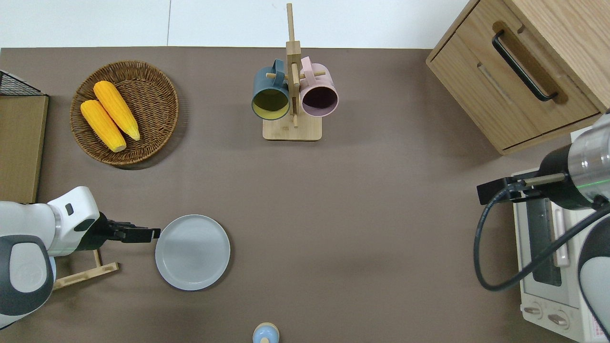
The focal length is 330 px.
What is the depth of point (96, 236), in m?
0.58
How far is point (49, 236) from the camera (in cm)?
50.4
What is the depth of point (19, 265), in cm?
43.5
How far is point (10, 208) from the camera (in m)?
0.46
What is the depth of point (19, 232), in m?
0.47
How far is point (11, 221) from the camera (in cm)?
45.7
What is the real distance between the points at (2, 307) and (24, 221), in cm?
11.9
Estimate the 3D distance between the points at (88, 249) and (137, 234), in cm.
8.0
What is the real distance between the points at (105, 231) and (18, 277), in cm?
16.9
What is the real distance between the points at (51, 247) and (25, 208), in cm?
7.3
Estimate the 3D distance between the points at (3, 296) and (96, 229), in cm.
17.8
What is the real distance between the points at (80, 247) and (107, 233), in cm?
4.6
